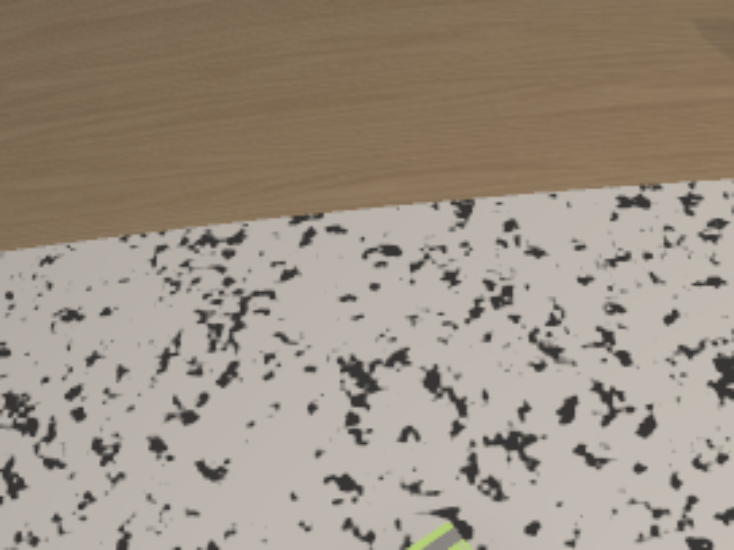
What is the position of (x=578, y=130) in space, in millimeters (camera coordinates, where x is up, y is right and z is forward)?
(255, 370, 1514)

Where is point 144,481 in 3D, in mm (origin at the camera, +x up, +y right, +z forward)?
(-90, -98, 375)

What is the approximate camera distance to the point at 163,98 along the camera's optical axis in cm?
167.3

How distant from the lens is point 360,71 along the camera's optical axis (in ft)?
5.480

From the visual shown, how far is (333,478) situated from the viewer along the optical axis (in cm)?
36.9

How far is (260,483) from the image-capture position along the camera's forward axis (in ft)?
1.213

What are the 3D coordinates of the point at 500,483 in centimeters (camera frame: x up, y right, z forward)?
(-8.7, 5.6, 36.1)

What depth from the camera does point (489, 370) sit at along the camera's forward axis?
398 millimetres

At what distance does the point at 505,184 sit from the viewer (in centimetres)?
143.9

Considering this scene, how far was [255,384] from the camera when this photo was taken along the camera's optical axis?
0.404 metres

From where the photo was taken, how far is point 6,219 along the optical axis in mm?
1493

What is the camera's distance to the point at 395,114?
1577mm
